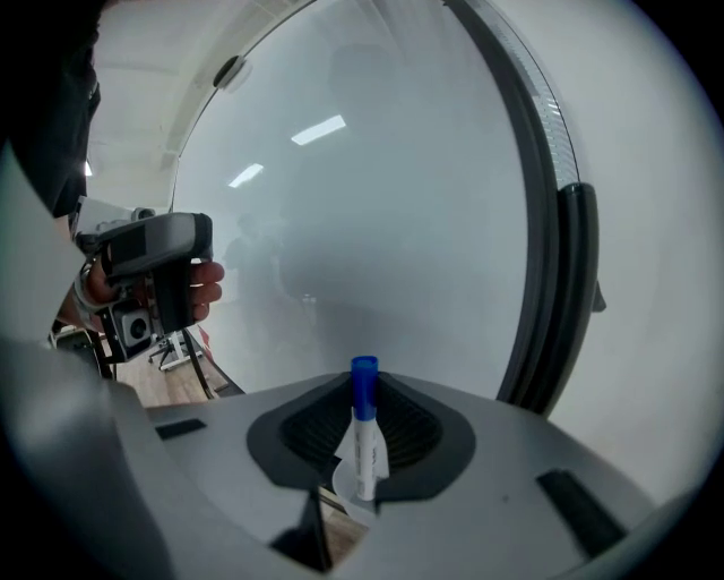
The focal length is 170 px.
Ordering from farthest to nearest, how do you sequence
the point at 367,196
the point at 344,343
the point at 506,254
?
the point at 344,343 → the point at 367,196 → the point at 506,254

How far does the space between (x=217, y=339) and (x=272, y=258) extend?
1.071 feet

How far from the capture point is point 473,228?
0.087 metres

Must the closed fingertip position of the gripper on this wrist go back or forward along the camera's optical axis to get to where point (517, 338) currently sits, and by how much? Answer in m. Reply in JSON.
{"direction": "back", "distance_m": 0.022}

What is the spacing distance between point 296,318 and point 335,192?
0.419 feet

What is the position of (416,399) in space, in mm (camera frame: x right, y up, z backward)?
(24, -51, -69)

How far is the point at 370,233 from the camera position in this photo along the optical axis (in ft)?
0.386

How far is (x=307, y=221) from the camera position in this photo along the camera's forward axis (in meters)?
0.142

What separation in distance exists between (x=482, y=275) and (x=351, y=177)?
0.375 ft

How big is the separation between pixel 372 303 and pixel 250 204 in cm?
19.7

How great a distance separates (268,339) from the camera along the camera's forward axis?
0.680ft

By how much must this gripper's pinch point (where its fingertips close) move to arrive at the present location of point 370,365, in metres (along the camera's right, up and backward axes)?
(0.010, 0.005, 0.005)

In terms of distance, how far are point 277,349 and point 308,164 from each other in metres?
0.213

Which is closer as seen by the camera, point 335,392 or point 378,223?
point 335,392

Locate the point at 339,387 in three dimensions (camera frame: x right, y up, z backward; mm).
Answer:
(-15, -58, -92)

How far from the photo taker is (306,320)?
165 mm

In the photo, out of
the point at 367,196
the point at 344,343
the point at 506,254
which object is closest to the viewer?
the point at 506,254

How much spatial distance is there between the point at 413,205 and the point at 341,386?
0.396 feet

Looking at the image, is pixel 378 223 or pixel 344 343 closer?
pixel 378 223

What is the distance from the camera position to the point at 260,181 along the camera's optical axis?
0.164m

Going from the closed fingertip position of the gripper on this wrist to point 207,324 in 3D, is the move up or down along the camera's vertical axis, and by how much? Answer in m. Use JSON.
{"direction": "down", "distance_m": 0.039}

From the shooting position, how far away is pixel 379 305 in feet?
0.411

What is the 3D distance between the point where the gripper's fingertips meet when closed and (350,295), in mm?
56

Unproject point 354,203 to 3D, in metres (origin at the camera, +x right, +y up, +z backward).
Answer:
(-0.008, 0.063, -0.119)

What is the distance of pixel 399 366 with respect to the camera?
0.416ft

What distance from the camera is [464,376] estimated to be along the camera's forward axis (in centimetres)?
10.5

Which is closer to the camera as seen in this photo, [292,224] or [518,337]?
[518,337]
